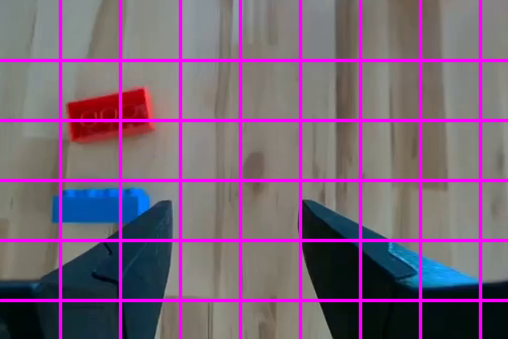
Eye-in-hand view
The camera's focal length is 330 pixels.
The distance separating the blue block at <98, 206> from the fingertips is 6 in.
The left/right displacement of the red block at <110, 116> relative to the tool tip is 3 in left.
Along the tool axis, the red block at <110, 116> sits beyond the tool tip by 6 in.
